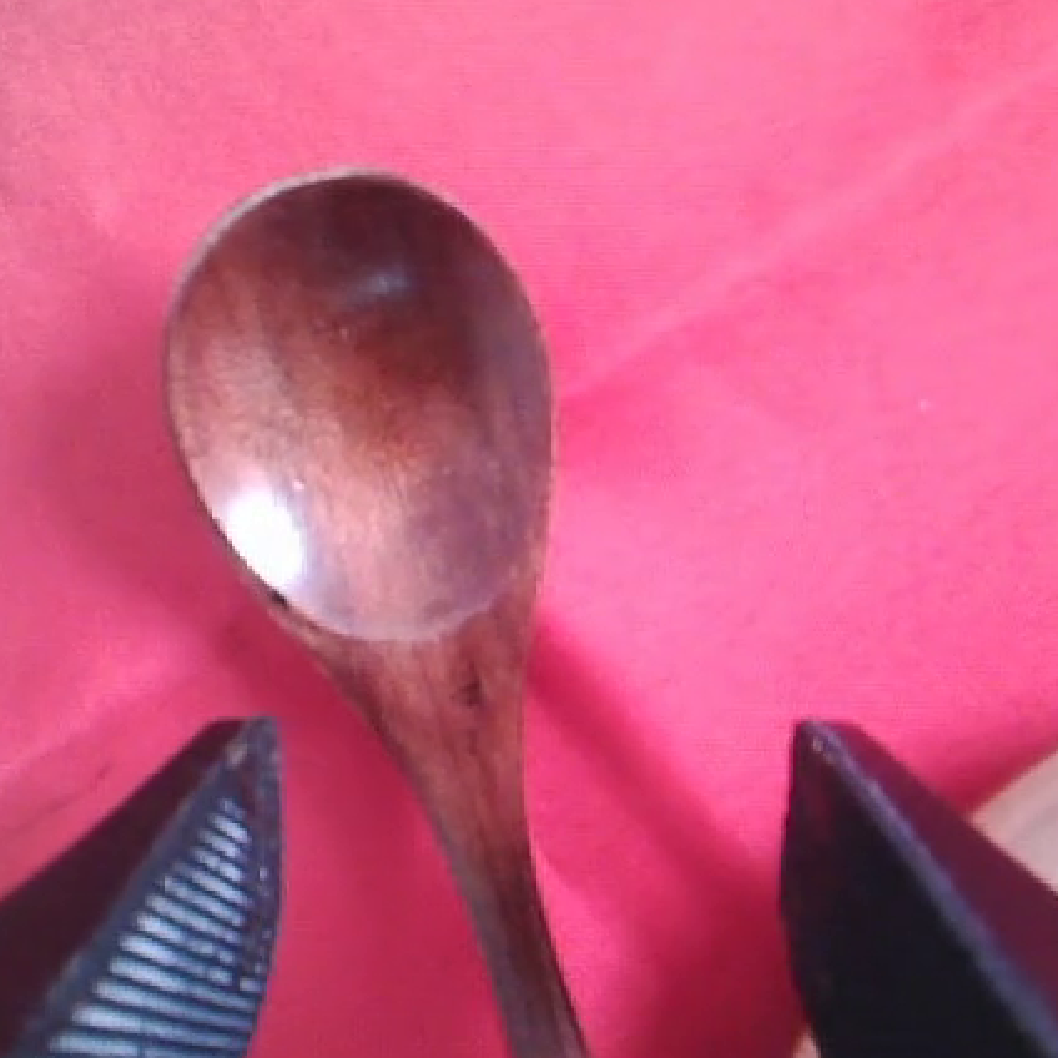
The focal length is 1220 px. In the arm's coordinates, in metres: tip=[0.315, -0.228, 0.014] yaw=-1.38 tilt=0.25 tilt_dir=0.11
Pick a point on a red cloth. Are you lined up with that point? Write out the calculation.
Red cloth: pixel (917, 243)
Spot straight below the gripper: (537, 746)
Gap right in the picture ≈ 0.043 m
Gap up in the picture ≈ 0.056 m
Picture right, in the arm's axes = (cos(yaw), sin(yaw)) = (cos(-1.38), sin(-1.38)) = (0.190, -0.982)
Picture up, in the arm's axes = (-sin(yaw), cos(yaw)) = (0.982, 0.190)
Move = gap right × picture right + gap up × picture up = 0.043 × (0.190, -0.982) + 0.056 × (0.982, 0.190) = (0.063, -0.032) m
New position = tip + move = (0.315, -0.228) + (0.063, -0.032) = (0.378, -0.260) m
Distance to move = √(0.063² + (-0.032)²) = 0.071 m
Lined up (within 0.02 m)? 0.071 ≥ 0.02, so no
